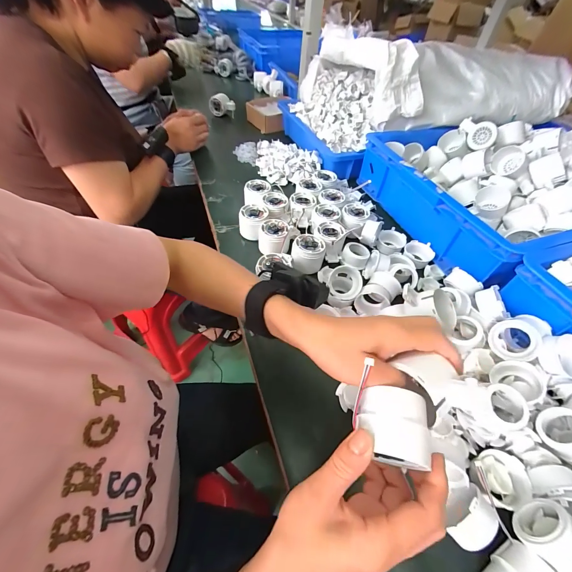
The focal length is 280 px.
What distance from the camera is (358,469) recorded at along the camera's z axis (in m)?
0.190

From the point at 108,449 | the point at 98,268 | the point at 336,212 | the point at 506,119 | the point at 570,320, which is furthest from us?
the point at 506,119

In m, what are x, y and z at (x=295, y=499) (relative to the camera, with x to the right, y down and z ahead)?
(0.007, 0.151, 0.197)

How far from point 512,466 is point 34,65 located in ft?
2.894

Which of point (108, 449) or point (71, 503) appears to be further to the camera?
point (108, 449)

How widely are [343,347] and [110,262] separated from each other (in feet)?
0.712

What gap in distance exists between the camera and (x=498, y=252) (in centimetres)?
42.1

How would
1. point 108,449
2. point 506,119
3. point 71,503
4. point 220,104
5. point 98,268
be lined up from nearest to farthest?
point 71,503 → point 108,449 → point 98,268 → point 506,119 → point 220,104

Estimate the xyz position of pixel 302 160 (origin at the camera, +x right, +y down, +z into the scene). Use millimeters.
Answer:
(42, -317, 703)

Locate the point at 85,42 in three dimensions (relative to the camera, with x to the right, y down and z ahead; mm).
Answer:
(-382, -464, 532)

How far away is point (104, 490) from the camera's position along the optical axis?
0.197 metres

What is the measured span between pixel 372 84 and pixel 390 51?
0.506 feet

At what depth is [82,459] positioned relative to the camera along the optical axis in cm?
19.1

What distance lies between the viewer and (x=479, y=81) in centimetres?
66.2

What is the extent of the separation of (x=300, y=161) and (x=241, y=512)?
29.53 inches

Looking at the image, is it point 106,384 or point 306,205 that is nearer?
point 106,384

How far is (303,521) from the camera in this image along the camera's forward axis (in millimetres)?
188

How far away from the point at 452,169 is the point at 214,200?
0.569m

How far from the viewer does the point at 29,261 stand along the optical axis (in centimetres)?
19.4

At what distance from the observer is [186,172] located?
49.99 inches

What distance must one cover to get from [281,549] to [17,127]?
0.705 metres

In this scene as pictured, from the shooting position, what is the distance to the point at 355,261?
0.512 metres
